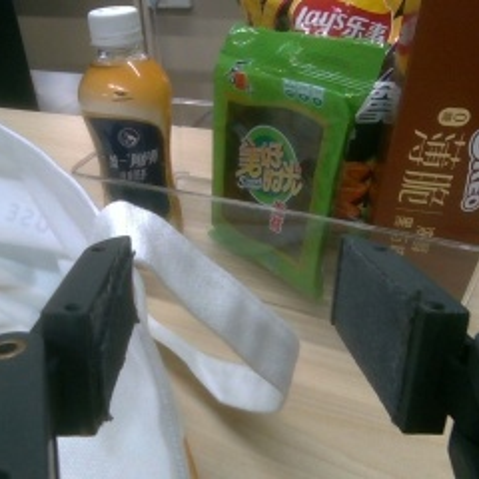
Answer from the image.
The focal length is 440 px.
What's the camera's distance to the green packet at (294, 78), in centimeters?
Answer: 23.2 centimeters
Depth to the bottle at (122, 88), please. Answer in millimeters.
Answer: 255 millimeters
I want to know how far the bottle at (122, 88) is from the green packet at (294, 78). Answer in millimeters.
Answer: 98 millimeters
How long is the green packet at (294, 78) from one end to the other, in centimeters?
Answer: 13.8 centimeters
